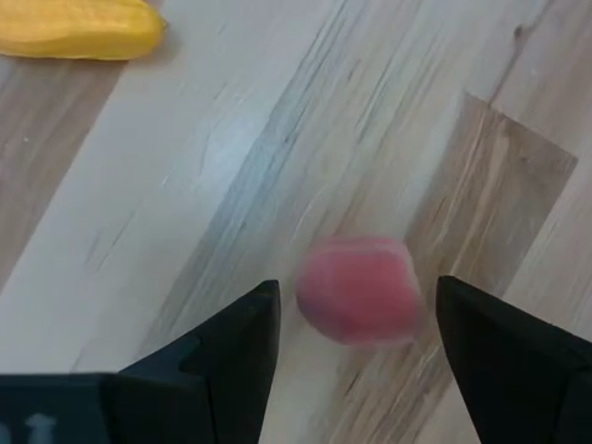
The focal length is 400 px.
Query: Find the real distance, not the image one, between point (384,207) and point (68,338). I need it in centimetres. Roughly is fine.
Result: Around 10 cm.
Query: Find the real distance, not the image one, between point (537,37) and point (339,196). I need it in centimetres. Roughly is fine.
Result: Around 8 cm.
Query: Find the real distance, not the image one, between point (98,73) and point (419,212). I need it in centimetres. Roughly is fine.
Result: Around 10 cm.
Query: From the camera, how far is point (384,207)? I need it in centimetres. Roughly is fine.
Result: Estimated at 12 cm.
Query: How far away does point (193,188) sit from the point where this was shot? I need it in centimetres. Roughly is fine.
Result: It's roughly 12 cm from the lens.
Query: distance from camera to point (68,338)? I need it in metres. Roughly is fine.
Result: 0.12 m from the camera.
